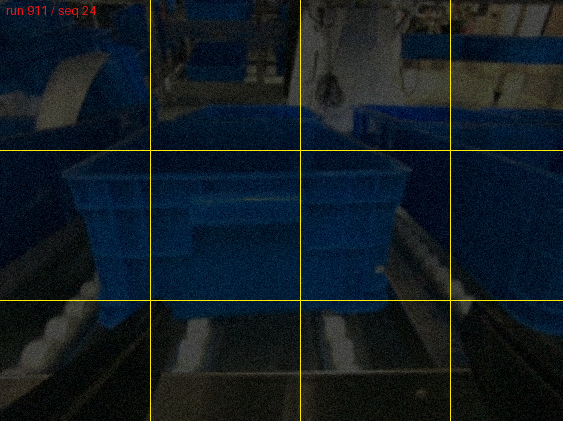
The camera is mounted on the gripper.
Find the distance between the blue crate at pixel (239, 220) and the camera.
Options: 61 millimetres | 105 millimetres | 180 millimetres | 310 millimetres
310 millimetres

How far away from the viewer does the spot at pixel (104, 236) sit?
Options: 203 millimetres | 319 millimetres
319 millimetres

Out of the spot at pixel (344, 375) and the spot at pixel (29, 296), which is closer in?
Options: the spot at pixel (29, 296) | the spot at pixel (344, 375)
the spot at pixel (344, 375)

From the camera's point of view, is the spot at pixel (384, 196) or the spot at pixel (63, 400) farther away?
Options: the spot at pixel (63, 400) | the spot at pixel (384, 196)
the spot at pixel (384, 196)

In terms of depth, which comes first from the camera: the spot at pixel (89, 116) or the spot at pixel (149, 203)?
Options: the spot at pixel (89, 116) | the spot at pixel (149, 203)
the spot at pixel (149, 203)

